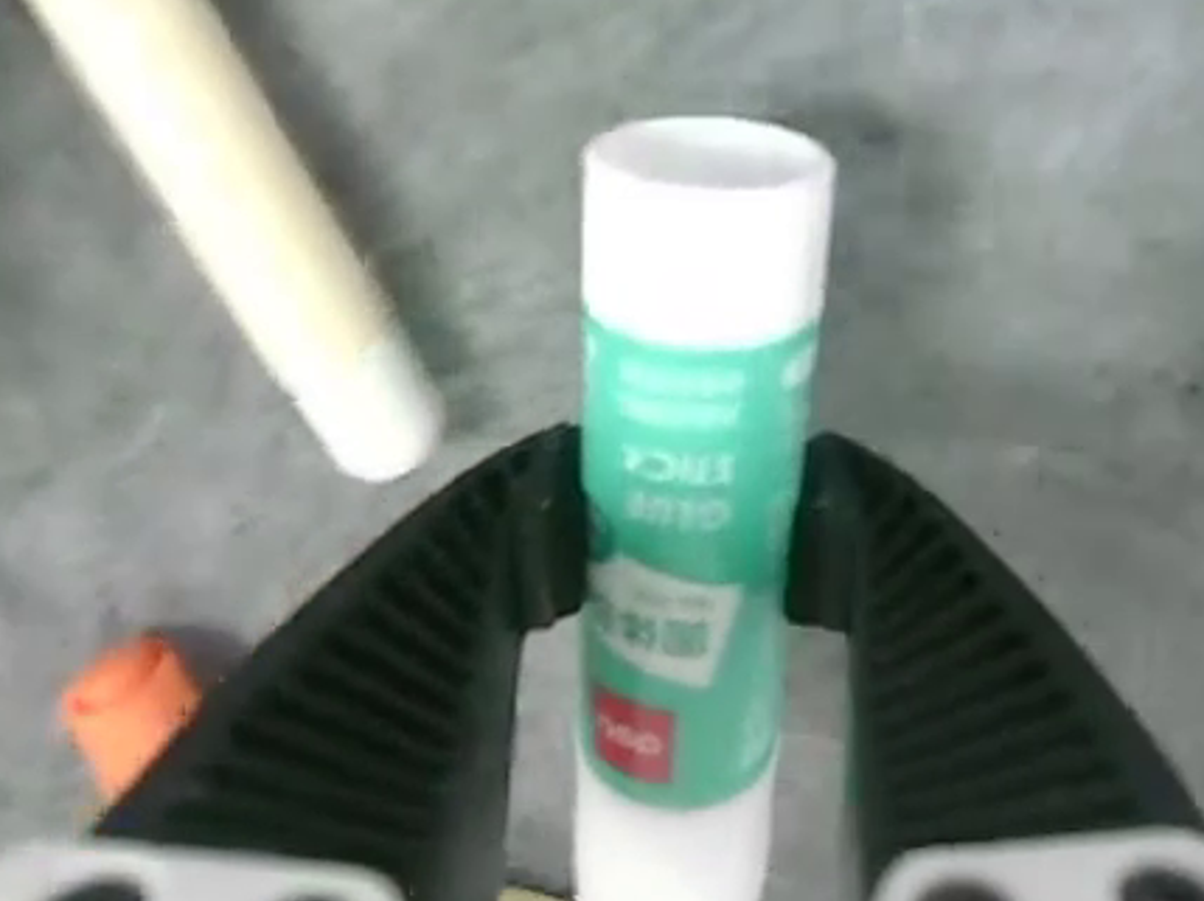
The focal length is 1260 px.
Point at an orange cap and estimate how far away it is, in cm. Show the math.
Position in the image: (127, 703)
Edges: (82, 752), (178, 656)
Size in the image = √((178 − 82)² + (752 − 656)²) = 136 px
Real size ≈ 1.5 cm
Depth = focal length × real size / size in the image = 1260 × 1.5 / 136 = 13.9 cm
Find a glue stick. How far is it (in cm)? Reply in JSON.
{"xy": [708, 209], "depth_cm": 10.1}
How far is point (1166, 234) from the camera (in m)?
0.136
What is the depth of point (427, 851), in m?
0.080
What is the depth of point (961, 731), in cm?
9.1
